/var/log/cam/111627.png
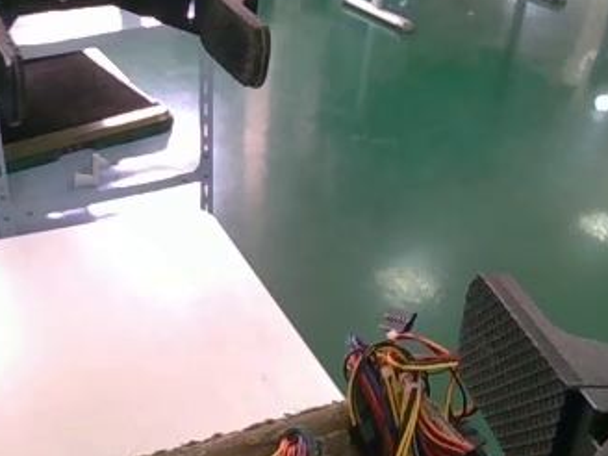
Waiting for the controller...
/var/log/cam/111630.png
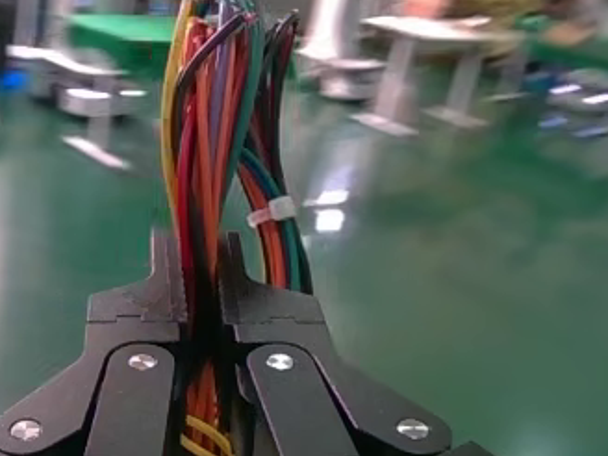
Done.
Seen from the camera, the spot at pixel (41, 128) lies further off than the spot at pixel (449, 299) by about 95 centimeters.
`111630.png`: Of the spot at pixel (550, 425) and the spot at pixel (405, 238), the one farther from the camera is the spot at pixel (405, 238).
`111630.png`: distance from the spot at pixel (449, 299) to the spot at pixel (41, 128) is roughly 237 centimeters
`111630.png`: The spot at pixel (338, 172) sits 457 centimeters from the camera.
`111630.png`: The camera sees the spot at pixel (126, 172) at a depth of 396 centimeters.
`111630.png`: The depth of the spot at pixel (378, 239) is 380 centimeters.
